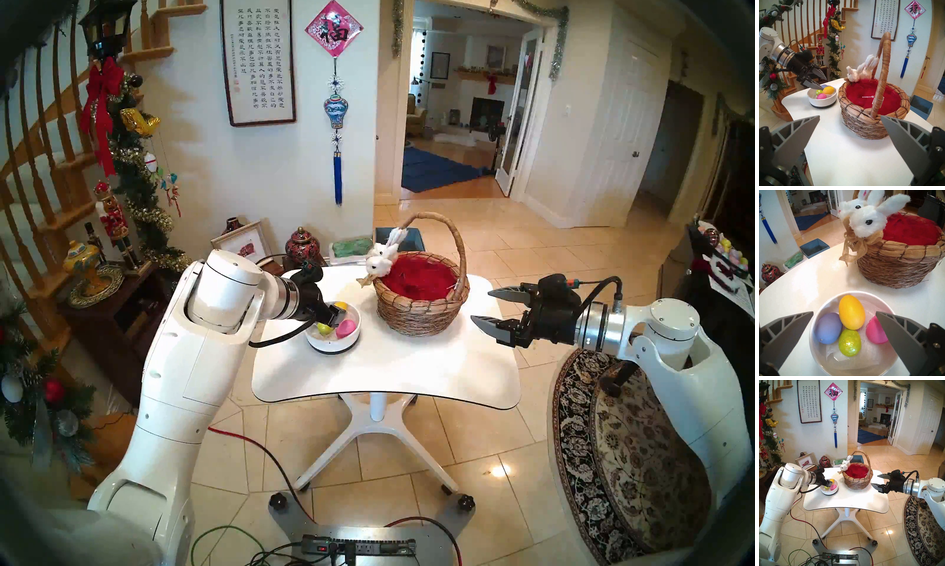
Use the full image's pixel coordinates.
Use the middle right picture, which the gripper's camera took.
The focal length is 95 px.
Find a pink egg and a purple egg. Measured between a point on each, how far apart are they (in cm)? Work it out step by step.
Pink egg: pixel (874, 332), depth ≈ 13.2 cm
Purple egg: pixel (828, 328), depth ≈ 13.3 cm
Gap in the image plane ≈ 6.8 cm
Depth gap = 13.3 - 13.2 = 0.1 cm
Straight-line distance = sqrt(gap in the image plane^2 + depth gap^2) = sqrt(6.8^2 + 0.1^2) = 6.8 cm
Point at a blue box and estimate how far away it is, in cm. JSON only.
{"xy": [813, 248], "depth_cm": 146.5}
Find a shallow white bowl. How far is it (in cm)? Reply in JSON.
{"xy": [822, 365], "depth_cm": 11.0}
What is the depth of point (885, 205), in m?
0.11
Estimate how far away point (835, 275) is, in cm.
27.8
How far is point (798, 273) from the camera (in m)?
0.30
